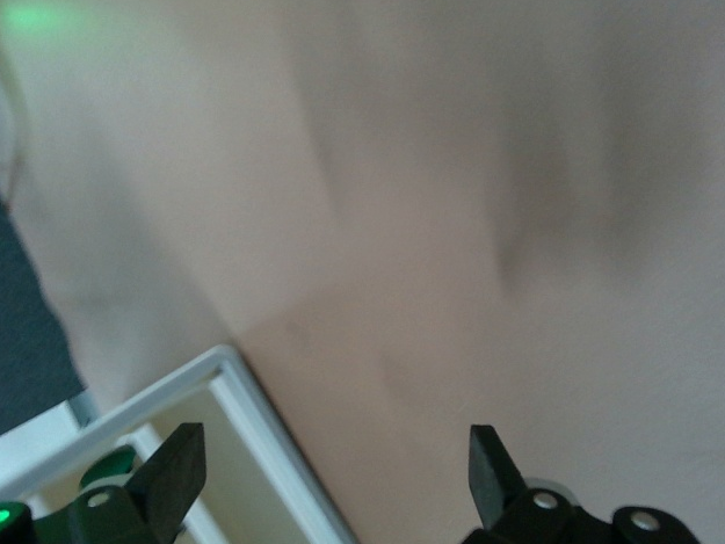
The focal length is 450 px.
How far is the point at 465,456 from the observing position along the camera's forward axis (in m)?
0.252

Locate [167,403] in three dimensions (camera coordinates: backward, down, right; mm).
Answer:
(-310, 91, -135)

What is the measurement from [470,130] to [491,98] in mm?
15

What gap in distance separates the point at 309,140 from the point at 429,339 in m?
0.121

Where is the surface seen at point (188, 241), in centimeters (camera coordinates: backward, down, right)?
(-34.2, -2.3, -13.2)

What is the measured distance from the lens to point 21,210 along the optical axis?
1.781 ft

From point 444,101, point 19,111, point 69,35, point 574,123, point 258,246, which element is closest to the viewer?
point 574,123

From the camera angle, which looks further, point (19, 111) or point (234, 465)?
point (19, 111)

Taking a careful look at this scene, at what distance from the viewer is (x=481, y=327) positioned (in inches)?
8.39

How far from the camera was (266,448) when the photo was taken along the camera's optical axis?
349 millimetres

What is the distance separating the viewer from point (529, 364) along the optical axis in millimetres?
205

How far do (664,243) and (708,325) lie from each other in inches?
1.32

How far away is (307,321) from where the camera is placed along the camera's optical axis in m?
0.292

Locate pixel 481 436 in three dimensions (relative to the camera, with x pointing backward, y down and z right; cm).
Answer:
(-13.9, 5.2, 3.7)

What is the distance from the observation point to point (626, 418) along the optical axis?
0.611 ft

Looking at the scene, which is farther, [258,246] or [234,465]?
[234,465]

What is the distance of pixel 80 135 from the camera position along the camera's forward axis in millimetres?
381

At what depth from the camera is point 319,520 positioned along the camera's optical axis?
354 millimetres

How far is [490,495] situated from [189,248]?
28.9cm

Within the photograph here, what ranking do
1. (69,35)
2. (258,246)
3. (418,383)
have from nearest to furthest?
(418,383)
(258,246)
(69,35)

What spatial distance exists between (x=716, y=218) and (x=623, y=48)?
2.46 inches

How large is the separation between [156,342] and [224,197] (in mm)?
229

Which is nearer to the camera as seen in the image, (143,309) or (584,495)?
(584,495)
